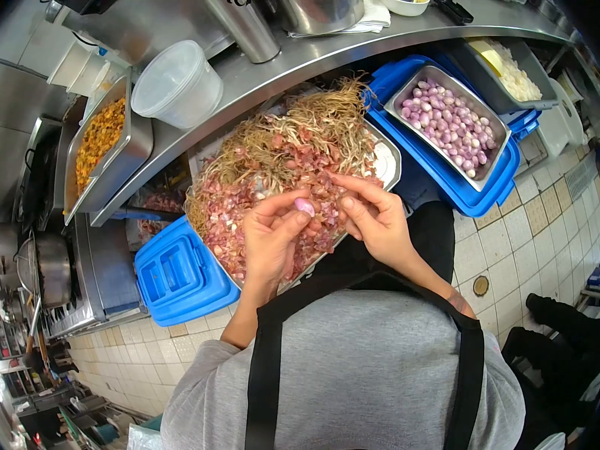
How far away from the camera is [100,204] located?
39.9cm

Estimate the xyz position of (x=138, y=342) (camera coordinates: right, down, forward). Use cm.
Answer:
(-141.4, 102.8, 146.9)

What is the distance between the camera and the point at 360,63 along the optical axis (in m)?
0.680

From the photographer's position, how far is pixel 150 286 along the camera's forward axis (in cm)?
69.4

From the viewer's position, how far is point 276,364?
0.628 feet

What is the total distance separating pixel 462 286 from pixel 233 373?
1.173m

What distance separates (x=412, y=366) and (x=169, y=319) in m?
0.795

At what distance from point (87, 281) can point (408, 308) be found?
2.996 feet

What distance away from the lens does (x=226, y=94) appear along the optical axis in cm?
34.9

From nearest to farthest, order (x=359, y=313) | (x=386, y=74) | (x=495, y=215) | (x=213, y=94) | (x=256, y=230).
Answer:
(x=359, y=313) < (x=256, y=230) < (x=213, y=94) < (x=386, y=74) < (x=495, y=215)

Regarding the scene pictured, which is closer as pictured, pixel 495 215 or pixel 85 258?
pixel 85 258

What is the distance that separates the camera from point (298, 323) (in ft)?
0.765

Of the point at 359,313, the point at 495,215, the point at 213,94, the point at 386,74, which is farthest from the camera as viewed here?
the point at 495,215

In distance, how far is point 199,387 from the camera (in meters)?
0.179

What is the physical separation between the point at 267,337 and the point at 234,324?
13.4 cm

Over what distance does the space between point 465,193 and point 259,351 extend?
0.595 m

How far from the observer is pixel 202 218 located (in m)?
0.518

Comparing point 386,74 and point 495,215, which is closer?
point 386,74

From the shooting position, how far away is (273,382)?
0.568 feet

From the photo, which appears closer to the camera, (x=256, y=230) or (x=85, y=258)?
(x=256, y=230)

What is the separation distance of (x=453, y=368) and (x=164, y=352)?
6.111 feet

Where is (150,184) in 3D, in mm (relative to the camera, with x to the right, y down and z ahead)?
(-952, -273, 1248)

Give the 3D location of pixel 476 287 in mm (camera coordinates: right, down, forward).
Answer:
(916, 305, 900)
